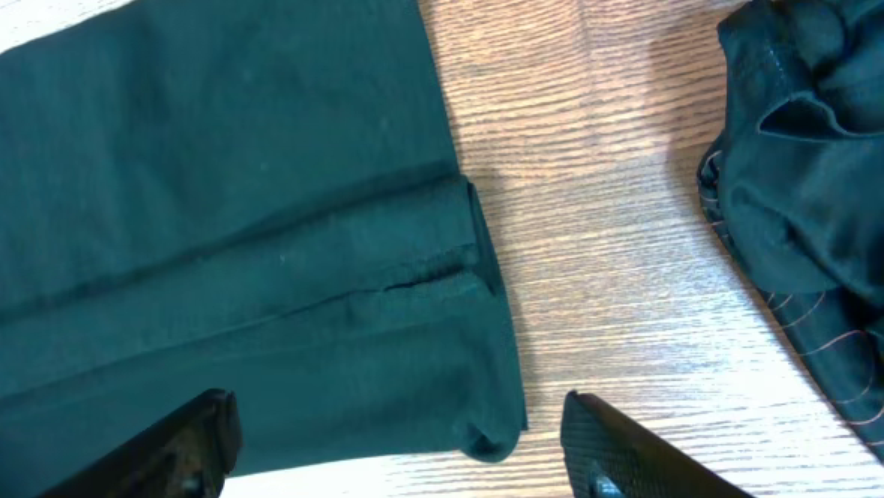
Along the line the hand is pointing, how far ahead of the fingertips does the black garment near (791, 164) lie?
Approx. 8.9 cm.
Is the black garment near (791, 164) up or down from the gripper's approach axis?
Up.
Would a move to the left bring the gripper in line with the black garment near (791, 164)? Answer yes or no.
no
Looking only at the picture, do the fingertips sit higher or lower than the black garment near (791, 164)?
Lower.
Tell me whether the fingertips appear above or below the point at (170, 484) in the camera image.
Above.
